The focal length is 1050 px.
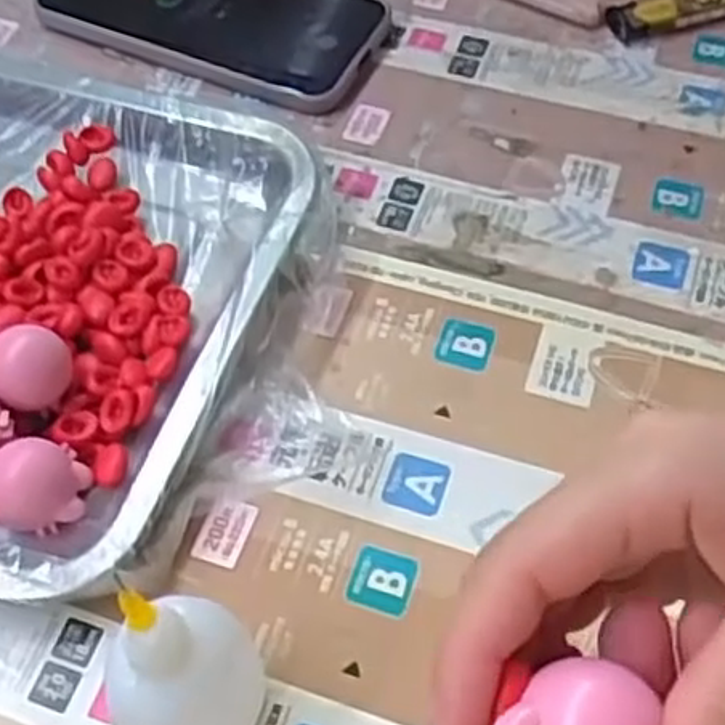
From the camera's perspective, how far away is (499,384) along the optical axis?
1.254ft

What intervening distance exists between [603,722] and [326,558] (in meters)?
0.17

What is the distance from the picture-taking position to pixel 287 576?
1.129ft

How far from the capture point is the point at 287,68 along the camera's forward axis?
1.534 feet

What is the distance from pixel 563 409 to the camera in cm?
37.4

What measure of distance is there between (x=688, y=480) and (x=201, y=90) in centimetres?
34.4

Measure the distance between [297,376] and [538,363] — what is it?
88 mm

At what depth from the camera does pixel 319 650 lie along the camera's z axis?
1.083 feet

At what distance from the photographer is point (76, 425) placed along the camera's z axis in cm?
36.0

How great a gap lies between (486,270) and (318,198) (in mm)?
72

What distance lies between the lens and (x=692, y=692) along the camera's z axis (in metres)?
0.19

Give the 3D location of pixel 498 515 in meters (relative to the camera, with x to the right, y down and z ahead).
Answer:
(0.045, 0.051, 0.353)

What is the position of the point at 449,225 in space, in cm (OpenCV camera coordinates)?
(3.5, -5.6, 42.4)

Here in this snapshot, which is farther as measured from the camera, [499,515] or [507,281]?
[507,281]

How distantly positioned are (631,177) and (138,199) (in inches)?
8.01

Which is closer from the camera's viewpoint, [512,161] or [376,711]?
[376,711]

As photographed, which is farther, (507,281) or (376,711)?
(507,281)

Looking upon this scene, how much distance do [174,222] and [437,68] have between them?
0.15m

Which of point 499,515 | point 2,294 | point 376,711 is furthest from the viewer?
point 2,294

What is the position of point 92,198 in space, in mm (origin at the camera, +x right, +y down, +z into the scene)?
(-108, -66, 414)

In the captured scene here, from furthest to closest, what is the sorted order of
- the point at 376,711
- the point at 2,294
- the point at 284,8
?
1. the point at 284,8
2. the point at 2,294
3. the point at 376,711

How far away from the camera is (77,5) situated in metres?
0.49

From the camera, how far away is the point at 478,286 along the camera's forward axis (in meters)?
0.40
